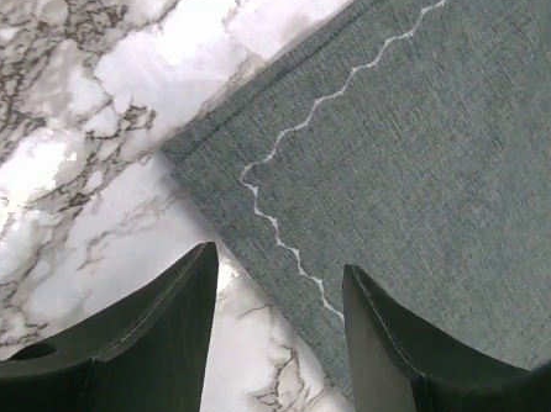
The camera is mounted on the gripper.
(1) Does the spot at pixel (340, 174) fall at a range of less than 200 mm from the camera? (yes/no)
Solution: no
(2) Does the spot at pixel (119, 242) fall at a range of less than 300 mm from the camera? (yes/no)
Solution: yes
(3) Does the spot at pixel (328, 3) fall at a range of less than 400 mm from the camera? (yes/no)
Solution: yes
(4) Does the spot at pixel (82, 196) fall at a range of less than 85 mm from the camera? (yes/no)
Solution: no
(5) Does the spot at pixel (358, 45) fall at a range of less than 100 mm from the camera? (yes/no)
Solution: no
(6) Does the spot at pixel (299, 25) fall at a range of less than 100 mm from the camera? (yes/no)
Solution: no
